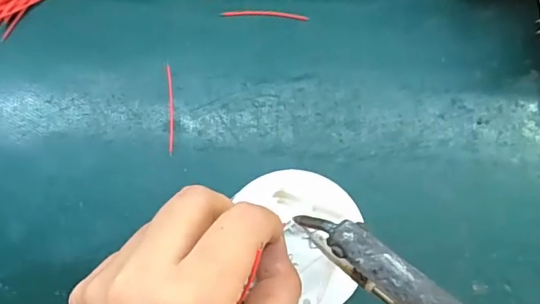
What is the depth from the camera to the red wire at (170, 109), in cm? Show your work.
Edges: (169, 65), (172, 153)
Real size parallel to the image plane ≈ 5.2 cm
Size in pixels = sqrt((172 - 169)^2 + (153 - 65)^2) = 88 px
Focal length ≈ 470 px
Depth = focal length * real size / size in pixels = 470 * 5.2 / 88 = 27.8 cm
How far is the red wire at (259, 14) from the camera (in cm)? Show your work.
Edges: (221, 13), (308, 18)
Real size parallel to the image plane ≈ 5.3 cm
Size in pixels = sqrt((308 - 221)^2 + (18 - 13)^2) = 87 px
Depth = focal length * real size / size in pixels = 470 * 5.3 / 87 = 28.6 cm
